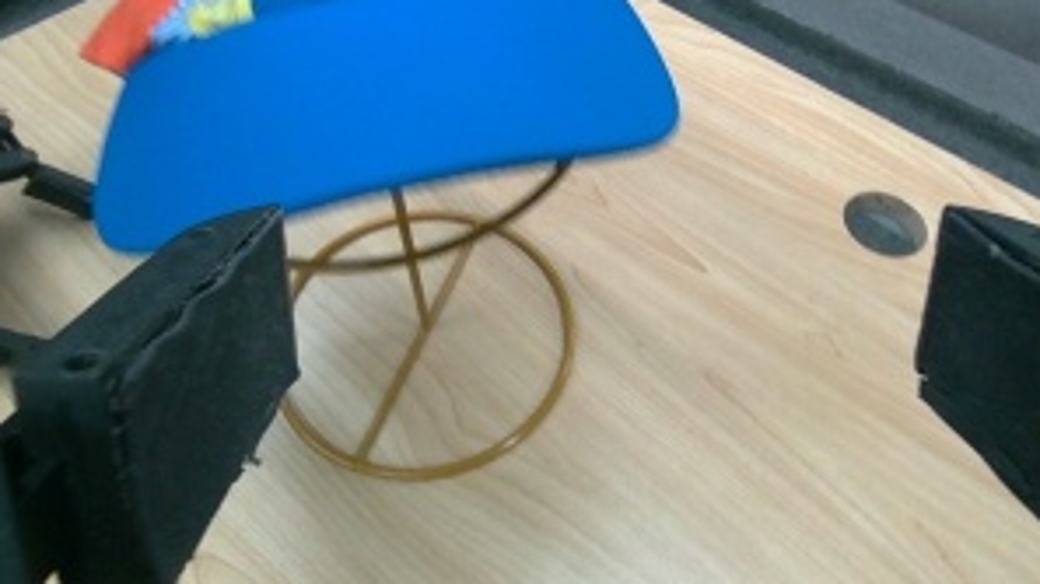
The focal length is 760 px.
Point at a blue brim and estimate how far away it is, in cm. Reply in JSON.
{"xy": [414, 82], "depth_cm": 17.0}
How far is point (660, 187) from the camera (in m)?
0.472
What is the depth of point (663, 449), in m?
0.365
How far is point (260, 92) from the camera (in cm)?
17.4
